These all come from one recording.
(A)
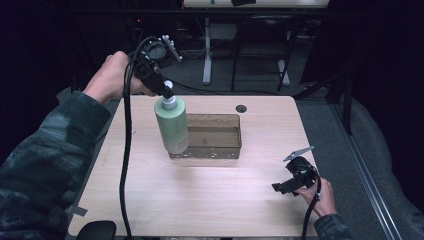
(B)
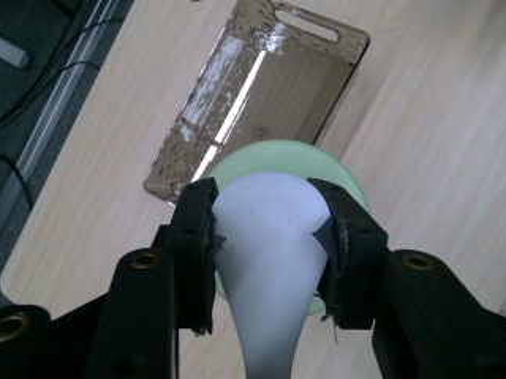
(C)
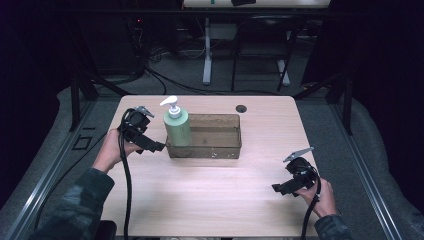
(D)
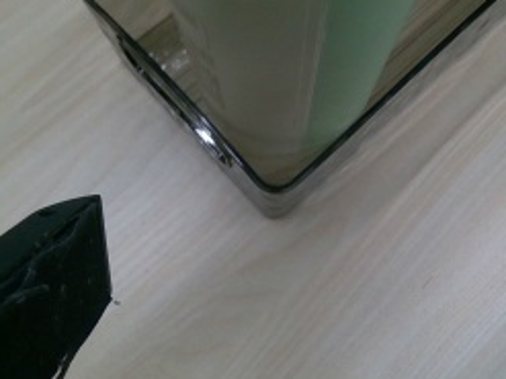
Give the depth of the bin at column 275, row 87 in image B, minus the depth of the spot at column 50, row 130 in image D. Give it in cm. 17
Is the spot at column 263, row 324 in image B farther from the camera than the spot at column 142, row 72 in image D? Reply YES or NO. NO.
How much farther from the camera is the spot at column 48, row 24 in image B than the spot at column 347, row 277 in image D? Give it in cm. 99
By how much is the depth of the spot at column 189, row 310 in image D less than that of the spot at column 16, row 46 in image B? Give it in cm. 97
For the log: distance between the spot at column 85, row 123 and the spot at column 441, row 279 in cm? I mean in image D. 23
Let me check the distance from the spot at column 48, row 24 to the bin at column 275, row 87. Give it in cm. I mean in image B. 122
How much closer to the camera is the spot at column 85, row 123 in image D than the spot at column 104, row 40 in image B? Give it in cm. 92
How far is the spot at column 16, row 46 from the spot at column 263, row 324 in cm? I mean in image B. 156
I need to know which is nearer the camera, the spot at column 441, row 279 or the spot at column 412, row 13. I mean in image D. spot at column 441, row 279
